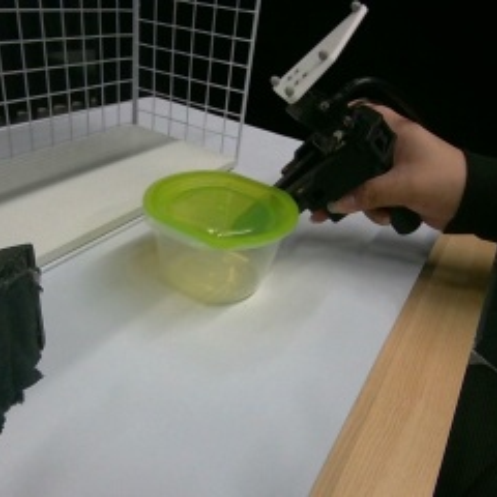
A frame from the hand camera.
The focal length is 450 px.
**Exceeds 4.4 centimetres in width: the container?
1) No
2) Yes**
2) Yes

